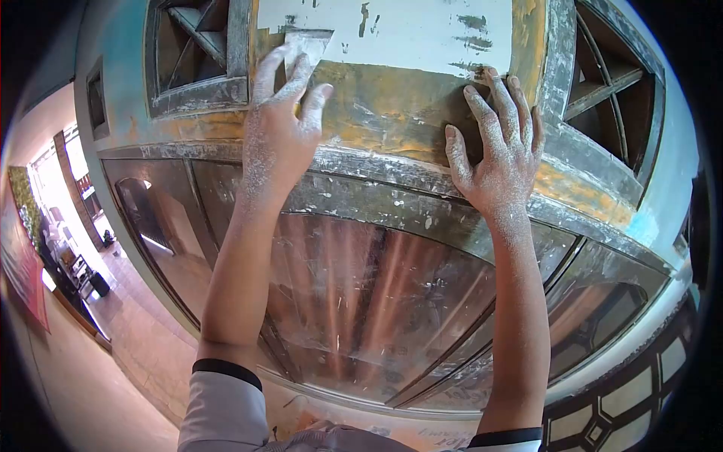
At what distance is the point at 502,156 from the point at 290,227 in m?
0.628

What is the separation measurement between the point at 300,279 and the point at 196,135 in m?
0.655

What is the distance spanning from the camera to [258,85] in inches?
7.03

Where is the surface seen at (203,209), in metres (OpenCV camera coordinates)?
(-0.335, -0.046, 0.442)

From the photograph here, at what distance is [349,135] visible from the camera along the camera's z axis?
26.5cm

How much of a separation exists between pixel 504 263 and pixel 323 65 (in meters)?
0.312

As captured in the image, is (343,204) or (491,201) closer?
(491,201)

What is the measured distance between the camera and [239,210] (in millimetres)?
218

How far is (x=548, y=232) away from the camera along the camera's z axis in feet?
0.892

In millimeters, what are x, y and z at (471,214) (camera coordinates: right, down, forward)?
(169, -22, 299)

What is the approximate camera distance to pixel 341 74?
21.8cm

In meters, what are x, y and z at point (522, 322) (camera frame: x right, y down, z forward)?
(0.200, 0.109, 0.203)

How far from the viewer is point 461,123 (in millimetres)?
219

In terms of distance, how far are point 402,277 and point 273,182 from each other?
55.4cm

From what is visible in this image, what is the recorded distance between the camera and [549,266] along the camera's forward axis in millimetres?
305

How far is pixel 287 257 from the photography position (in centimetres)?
80.3

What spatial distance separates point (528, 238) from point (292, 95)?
0.976 feet

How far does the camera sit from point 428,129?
0.234 m

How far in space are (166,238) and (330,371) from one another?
10.993 feet
